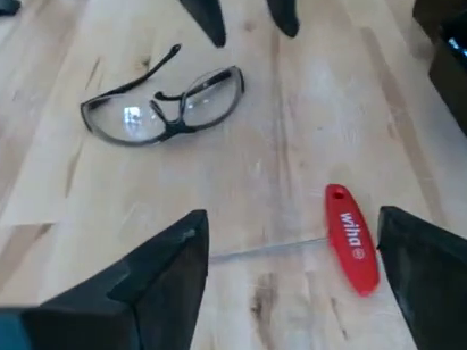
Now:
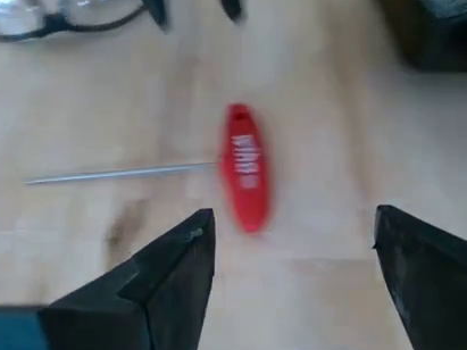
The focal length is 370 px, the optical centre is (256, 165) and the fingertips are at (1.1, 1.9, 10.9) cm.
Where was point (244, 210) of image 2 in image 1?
[355, 277]
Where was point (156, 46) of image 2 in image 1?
[255, 139]
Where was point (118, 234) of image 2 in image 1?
[259, 304]
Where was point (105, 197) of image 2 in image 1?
[242, 271]
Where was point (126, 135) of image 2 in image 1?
[245, 219]
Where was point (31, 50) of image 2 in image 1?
[157, 152]
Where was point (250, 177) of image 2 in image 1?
[359, 250]
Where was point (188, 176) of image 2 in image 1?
[304, 252]
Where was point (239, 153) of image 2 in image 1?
[346, 230]
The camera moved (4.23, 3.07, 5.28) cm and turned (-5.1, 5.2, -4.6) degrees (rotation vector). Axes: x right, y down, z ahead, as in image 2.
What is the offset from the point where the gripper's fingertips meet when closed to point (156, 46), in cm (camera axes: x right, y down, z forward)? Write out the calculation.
Match in image 1: (255, 139)
Lens distortion: small
Without the rotation = (255, 139) rotated by (5.1, -5.2, 4.6) degrees = (225, 104)
Shift in x = 225 - 156 = 69 px
Pixels from centre = 225 - 256 = -31 px
Depth = (focal length * move right - pixels from centre * move ahead) / shift = (370 * 4.23 - (-31) * 5.28) / 69 = (1565.1 - (-163.68)) / 69 = 1728.78 / 69 = 25.1 cm
Right of the camera = (x - centre x) * depth / focal length = (156 - 256) * 25.1 / 370 = -6.8 cm
Down from the camera = (y - centre y) * depth / focal length = (46 - 165) * 25.1 / 370 = -8.1 cm
From the fingertips = (right, down, depth) - fingertips = (-6.8, -8.1, 25.1) - (1.1, 1.9, 10.9) = (-7.9, -10.0, 14.2) cm
If I closed now, would that point be between the fingertips? no
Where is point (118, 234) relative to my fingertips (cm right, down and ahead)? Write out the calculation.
Match in image 1: (259, 304)
Lens distortion: small
Without the rotation = (259, 304) rotated by (5.1, -5.2, 4.6) degrees = (216, 267)
Shift in x = 216 - 118 = 98 px
Pixels from centre = 216 - 256 = -40 px
Depth = (focal length * move right - pixels from centre * move ahead) / shift = (370 * 4.23 - (-40) * 5.28) / 98 = (1565.1 - (-211.2)) / 98 = 1776.3 / 98 = 18.1 cm
Right of the camera = (x - centre x) * depth / focal length = (118 - 256) * 18.1 / 370 = -6.8 cm
Down from the camera = (y - centre y) * depth / focal length = (234 - 165) * 18.1 / 370 = 3.4 cm
From the fingertips = (right, down, depth) - fingertips = (-6.8, 3.4, 18.1) - (1.1, 1.9, 10.9) = (-7.9, 1.5, 7.2) cm
If I closed now, would that point be between the fingertips? no
